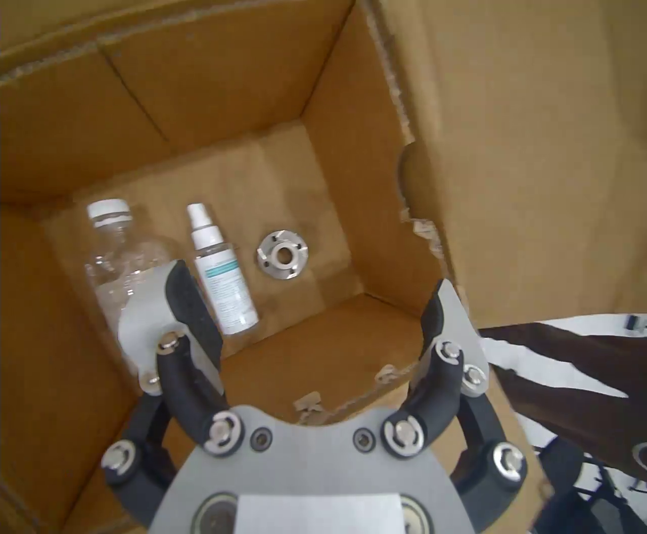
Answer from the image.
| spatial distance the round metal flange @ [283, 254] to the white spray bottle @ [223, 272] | 2.8 in |
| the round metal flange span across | 2.2 in |
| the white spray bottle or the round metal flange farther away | The round metal flange |
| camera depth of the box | 6.0 in |
